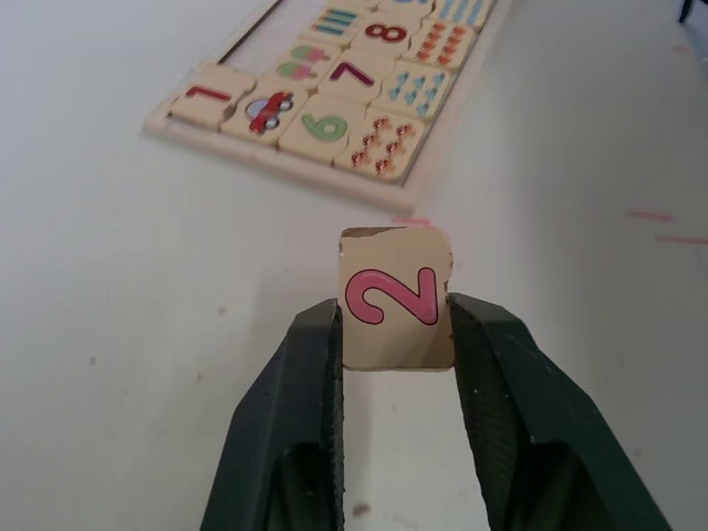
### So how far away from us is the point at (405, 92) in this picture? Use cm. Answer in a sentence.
The point at (405, 92) appears at a camera distance of 19 cm.

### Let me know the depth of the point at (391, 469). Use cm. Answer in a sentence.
The point at (391, 469) is at a depth of 12 cm.

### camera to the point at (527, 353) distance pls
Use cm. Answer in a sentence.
The point at (527, 353) lies at roughly 7 cm from the camera.

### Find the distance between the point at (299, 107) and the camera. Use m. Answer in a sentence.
The point at (299, 107) appears at a camera distance of 0.19 m.

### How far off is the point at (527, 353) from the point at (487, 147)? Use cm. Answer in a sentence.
The distance from the point at (487, 147) to the point at (527, 353) is 13 cm.

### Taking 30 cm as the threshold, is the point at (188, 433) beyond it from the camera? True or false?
false

